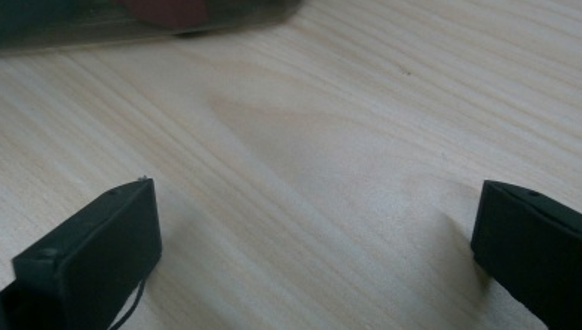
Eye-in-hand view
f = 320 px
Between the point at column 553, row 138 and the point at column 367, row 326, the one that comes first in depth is the point at column 367, row 326.
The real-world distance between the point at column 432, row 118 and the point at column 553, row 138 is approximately 4.2 cm.
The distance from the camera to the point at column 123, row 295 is 6.7 cm.
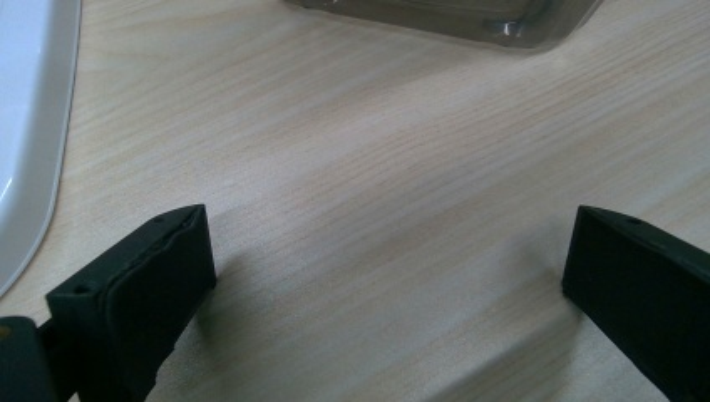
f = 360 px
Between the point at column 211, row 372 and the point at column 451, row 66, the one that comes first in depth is the point at column 211, row 372.
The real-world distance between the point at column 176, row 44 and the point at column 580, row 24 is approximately 16.0 cm.
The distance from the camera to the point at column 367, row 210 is 11.2 cm.
